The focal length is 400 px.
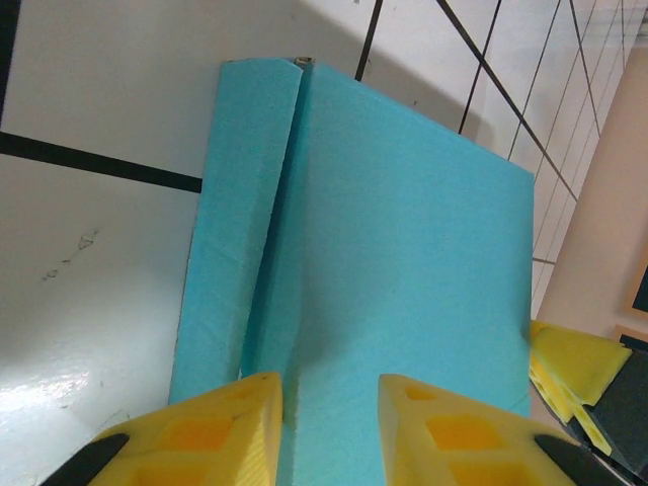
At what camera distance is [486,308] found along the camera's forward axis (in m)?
0.194

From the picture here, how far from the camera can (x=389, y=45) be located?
0.153 m

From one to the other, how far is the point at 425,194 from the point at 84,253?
0.111 meters

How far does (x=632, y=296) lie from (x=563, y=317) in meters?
0.097

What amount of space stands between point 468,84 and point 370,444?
18.5cm

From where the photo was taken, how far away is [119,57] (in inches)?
3.34

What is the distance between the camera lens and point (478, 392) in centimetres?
18.4

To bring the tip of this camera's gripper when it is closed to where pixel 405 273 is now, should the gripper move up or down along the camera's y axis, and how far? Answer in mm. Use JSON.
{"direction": "up", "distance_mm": 24}

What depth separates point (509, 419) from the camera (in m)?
0.068

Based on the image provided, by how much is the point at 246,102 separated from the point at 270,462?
82 millimetres

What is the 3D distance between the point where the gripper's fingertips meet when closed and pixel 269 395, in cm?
2.0

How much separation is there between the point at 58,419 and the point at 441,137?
0.492ft

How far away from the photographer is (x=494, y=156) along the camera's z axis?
19.5 cm

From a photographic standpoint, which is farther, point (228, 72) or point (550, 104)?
point (550, 104)

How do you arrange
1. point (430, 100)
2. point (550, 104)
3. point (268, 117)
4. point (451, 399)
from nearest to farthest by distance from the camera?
point (451, 399)
point (268, 117)
point (430, 100)
point (550, 104)

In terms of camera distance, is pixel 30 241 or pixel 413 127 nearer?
pixel 30 241

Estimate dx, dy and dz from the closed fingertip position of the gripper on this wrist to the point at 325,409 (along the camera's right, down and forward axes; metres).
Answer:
(0.000, 0.012, 0.018)

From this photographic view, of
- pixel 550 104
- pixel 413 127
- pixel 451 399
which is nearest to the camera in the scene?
pixel 451 399

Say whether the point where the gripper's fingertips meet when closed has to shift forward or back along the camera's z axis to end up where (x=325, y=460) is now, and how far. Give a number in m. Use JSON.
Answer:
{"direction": "forward", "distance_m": 0.020}

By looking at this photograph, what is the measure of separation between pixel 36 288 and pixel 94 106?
4.1 centimetres

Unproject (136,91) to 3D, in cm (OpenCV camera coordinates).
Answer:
(-4.2, -3.5, 8.9)

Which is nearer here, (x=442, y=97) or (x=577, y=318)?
(x=442, y=97)

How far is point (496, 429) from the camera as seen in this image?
6.5 centimetres

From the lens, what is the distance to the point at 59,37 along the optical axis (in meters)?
0.076

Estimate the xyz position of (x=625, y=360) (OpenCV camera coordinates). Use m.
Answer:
(0.142, 0.054, 0.186)

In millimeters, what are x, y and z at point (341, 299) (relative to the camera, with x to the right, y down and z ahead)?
(6, 16, 116)

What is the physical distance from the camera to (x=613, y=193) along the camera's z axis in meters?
0.609
